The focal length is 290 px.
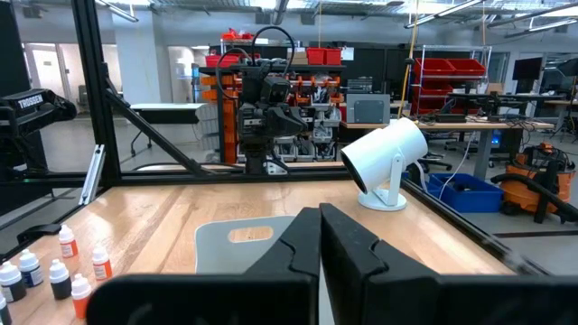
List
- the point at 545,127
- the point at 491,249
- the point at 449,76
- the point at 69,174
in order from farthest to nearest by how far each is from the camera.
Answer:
the point at 449,76 > the point at 545,127 > the point at 69,174 > the point at 491,249

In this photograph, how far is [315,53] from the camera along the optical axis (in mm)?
2198

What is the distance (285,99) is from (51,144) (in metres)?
4.003

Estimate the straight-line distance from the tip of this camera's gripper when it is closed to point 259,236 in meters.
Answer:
0.407

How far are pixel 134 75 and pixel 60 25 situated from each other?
1.079 m

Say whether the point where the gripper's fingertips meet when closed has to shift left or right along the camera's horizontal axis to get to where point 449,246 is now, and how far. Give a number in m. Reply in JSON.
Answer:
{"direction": "right", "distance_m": 0.243}

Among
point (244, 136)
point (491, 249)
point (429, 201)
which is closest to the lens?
point (491, 249)

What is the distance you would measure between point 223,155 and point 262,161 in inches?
78.27

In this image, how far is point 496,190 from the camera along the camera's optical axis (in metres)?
2.476

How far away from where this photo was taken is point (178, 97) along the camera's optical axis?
197.54 inches

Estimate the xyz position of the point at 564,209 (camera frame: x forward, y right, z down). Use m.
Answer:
(2.242, 2.098, 0.349)

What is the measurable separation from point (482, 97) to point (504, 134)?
54.1 cm

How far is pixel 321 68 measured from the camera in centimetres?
218.9

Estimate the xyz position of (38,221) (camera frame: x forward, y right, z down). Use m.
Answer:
(2.358, -2.037, 0.463)

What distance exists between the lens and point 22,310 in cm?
33.7

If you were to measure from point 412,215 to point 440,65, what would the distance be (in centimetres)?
414.2

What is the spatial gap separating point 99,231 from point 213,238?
0.280m

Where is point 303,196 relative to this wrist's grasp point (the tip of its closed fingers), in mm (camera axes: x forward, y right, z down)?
(564, 20, 55)

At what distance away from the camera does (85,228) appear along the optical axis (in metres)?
0.520

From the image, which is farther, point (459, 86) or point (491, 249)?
point (459, 86)

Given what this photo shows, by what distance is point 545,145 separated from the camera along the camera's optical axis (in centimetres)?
229.8

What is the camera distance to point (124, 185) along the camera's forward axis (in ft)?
2.404

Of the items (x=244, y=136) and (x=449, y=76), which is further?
(x=449, y=76)

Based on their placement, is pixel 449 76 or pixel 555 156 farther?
pixel 449 76

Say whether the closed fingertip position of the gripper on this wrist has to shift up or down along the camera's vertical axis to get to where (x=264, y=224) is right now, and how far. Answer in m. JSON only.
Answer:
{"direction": "down", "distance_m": 0.060}

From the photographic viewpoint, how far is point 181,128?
357.1 cm

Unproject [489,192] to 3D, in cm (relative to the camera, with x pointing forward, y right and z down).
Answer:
(244.1, 165.9, 23.7)
